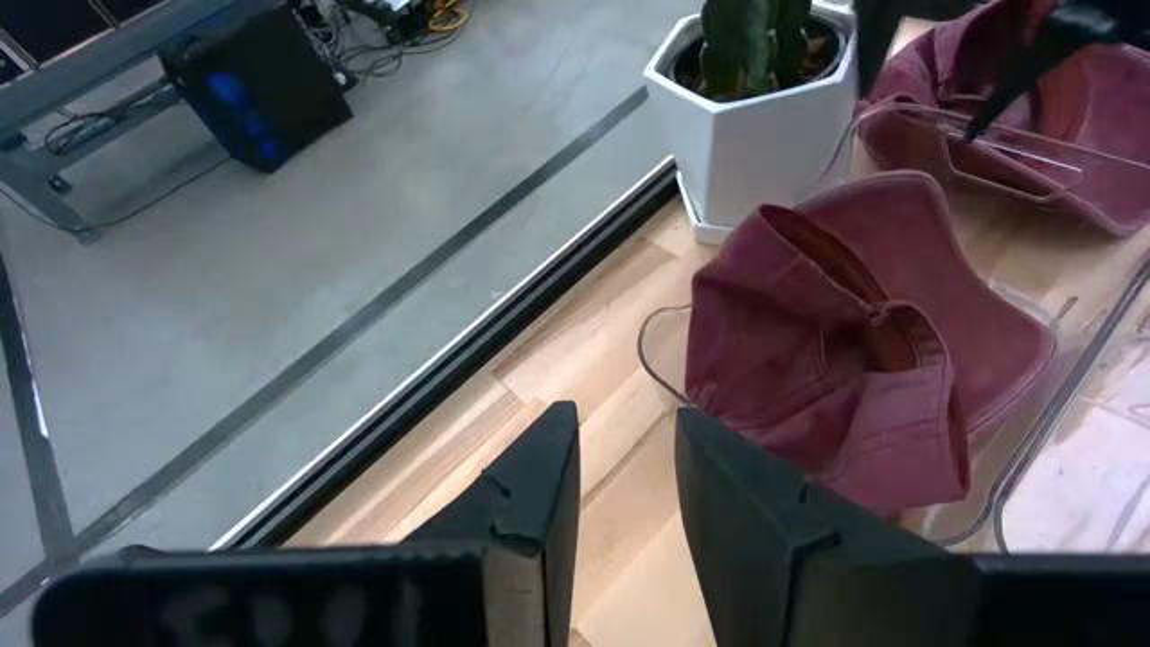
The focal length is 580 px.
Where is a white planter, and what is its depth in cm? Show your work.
Location: (751, 144)
Opposite edges: (663, 125), (853, 108)
Size in pixels = sqrt((853 - 663)**2 + (125 - 108)**2) = 191 px
Physical size ~ 12.3 cm
Depth = focal length * physical size / size in pixels = 580 * 12.3 / 191 = 37.4 cm
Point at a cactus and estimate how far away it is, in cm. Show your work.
Location: (751, 54)
Opposite edges: (701, 50), (805, 50)
Size in pixels = 805 - 701 = 104 px
Physical size ~ 6.5 cm
Depth = focal length * physical size / size in pixels = 580 * 6.5 / 104 = 36.2 cm
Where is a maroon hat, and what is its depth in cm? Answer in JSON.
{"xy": [865, 358], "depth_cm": 31.0}
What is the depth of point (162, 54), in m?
2.239
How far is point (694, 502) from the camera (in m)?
0.094
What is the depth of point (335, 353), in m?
1.834
